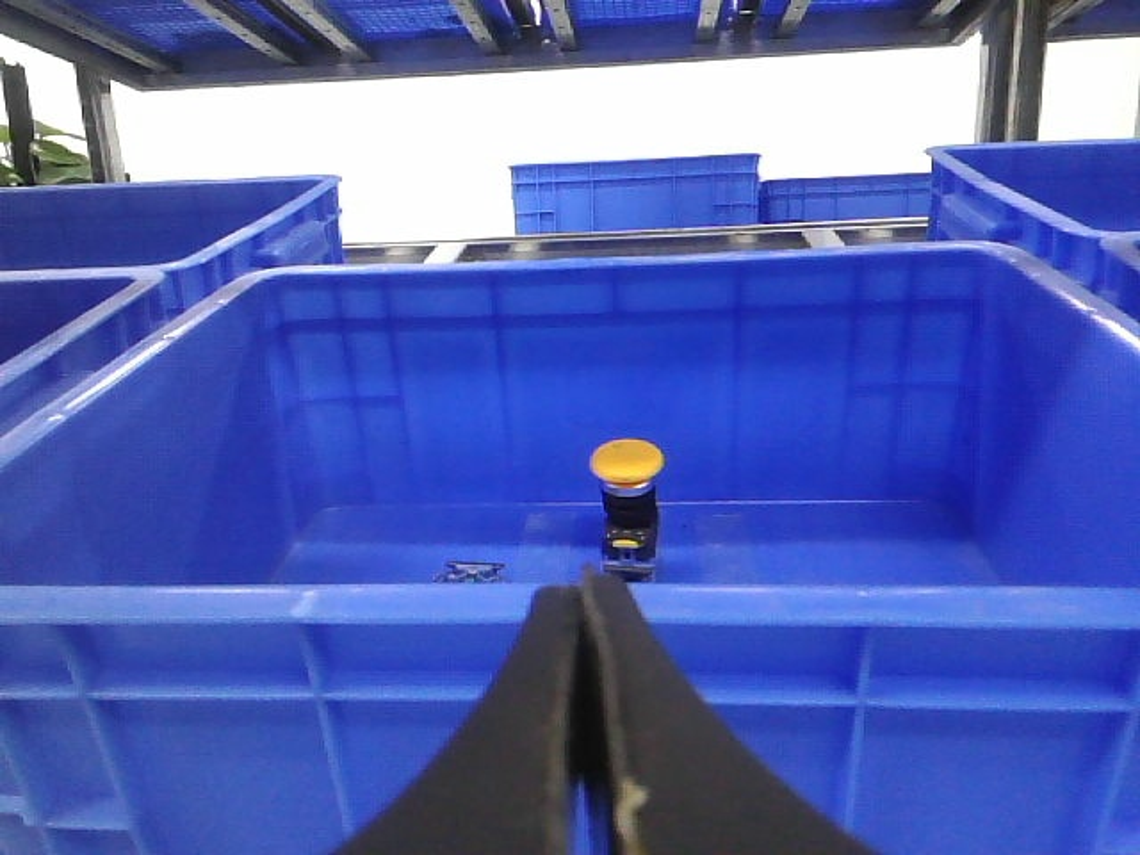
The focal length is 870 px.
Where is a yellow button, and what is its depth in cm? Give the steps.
Location: (624, 462)
Edges: (590, 462), (663, 462)
Span in the image = 663 − 590 = 73 px
True span ≈ 3.8 cm
Depth = focal length × true span / span in the image = 870 × 3.8 / 73 = 45.3 cm
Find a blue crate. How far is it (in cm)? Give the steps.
Location: (674, 191)
Edges: (513, 200), (757, 188)
Span in the image = √((757 − 513)² + (200 − 188)²) = 244 px
True span ≈ 42.6 cm
Depth = focal length × true span / span in the image = 870 × 42.6 / 244 = 151.9 cm
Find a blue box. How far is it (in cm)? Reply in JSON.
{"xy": [1039, 214], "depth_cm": 54.8}
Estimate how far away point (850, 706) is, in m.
0.217
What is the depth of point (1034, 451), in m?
0.426
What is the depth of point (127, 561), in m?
0.371
